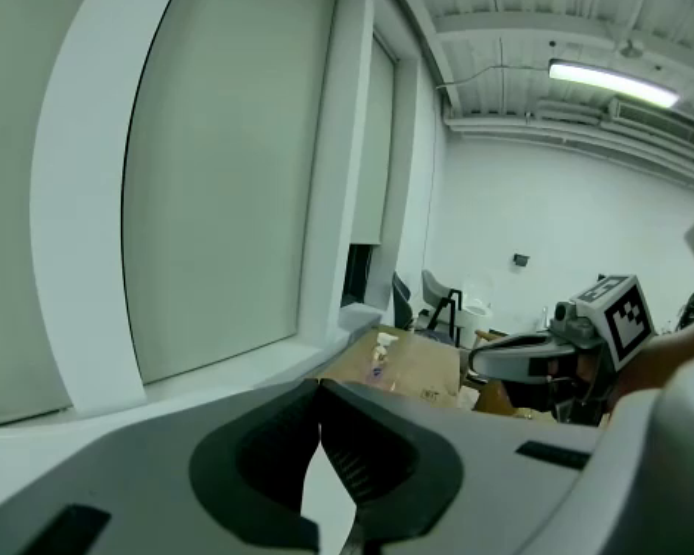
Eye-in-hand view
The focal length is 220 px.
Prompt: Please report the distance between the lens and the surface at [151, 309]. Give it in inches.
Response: 22.2

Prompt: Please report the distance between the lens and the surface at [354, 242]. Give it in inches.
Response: 59.4

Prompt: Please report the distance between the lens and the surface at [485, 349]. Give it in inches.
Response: 8.8

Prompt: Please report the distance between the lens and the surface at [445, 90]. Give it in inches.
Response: 85.9

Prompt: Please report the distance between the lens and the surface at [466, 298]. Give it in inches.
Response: 99.7

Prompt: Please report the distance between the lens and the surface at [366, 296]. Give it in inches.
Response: 77.8

